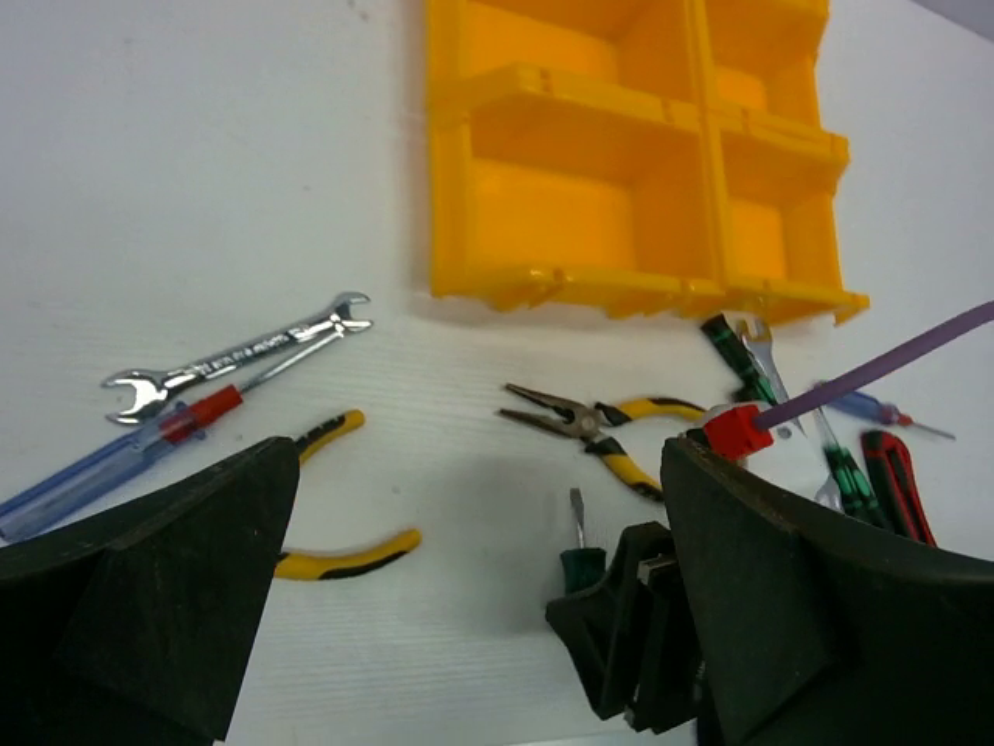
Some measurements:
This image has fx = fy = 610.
(1) Would the left arm have the shorter reach to the red-blue screwdriver at (109, 468), if arms stood at the photo's left and right edges?
Solution: Yes.
(2) To push the red-blue screwdriver at (109, 468) away from the gripper, which side of it should your hand go on, right or left, as seen from the camera?
Solution: Right.
